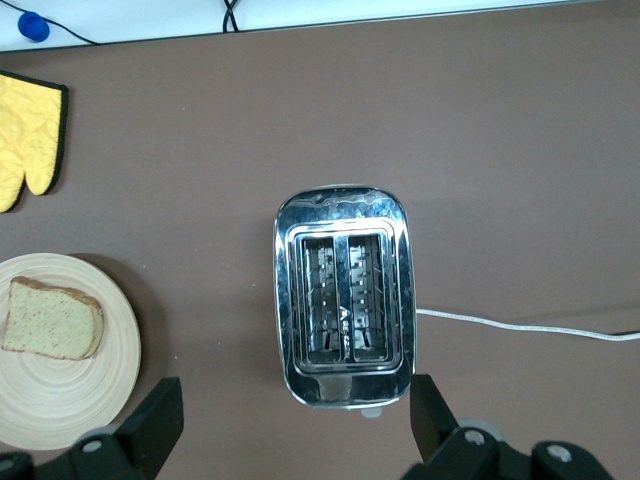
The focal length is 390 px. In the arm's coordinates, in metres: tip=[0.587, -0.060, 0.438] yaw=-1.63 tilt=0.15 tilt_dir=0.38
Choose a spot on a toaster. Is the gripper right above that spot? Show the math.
Toaster: pixel (345, 294)
Spot straight below the gripper: (327, 298)
Offset right in the image ≈ 0.021 m
Offset up in the image ≈ 0.007 m
Image right, in the arm's axes = (cos(yaw), sin(yaw)) = (cos(-1.63), sin(-1.63)) = (-0.059, -0.998)
Image up, in the arm's axes = (-sin(yaw), cos(yaw)) = (0.998, -0.059)
Move = offset right · image right + offset up · image up = 0.021 · (-0.059, -0.998) + 0.007 · (0.998, -0.059) = (0.006, -0.021) m
Goal = tip + move = (0.587, -0.060) + (0.006, -0.021) = (0.593, -0.081) m
Length of the move = √(0.006² + (-0.021)²) = 0.022 m
Lined up (within 0.02 m)? 0.022 ≥ 0.02, so no
